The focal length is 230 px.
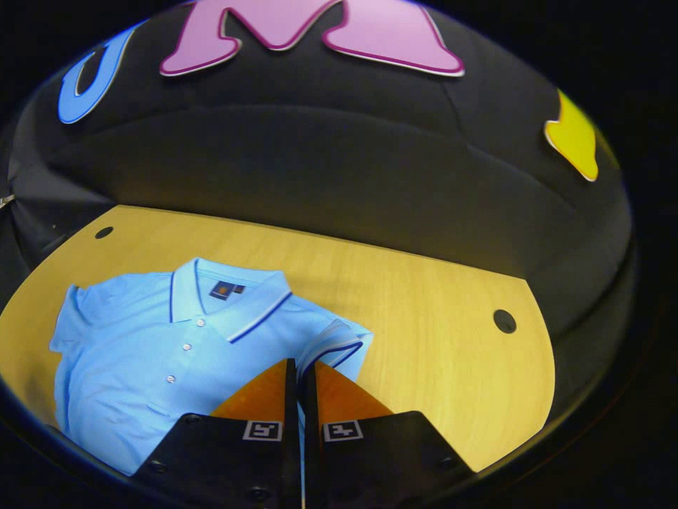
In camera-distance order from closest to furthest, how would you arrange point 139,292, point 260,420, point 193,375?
point 260,420 → point 193,375 → point 139,292

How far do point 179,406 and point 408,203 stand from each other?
0.400 meters

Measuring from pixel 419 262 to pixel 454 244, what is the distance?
75mm

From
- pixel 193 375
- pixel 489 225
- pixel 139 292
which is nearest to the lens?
pixel 193 375

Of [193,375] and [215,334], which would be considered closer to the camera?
[193,375]

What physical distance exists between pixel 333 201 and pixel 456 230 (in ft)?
0.680

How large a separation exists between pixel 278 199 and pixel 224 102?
19.6 centimetres

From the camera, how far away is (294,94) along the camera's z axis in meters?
0.196

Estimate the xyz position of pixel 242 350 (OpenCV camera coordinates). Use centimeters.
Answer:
(-10.0, 11.8, 20.8)

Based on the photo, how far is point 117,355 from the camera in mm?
143

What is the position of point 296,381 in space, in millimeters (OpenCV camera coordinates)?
(-19, 74, 98)

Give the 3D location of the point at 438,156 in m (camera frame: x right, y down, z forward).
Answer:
(0.132, -0.138, 0.244)

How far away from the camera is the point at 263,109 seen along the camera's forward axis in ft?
0.701

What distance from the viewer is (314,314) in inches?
10.44

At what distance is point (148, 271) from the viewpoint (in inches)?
10.53

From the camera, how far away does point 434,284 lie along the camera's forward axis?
348mm

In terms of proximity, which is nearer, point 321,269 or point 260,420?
point 260,420

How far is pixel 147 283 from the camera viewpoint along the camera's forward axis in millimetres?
248

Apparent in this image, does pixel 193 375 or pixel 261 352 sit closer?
pixel 193 375

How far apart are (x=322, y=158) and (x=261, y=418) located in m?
0.302

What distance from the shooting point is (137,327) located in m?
0.186

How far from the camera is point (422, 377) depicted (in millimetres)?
211

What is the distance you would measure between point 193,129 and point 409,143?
297 mm
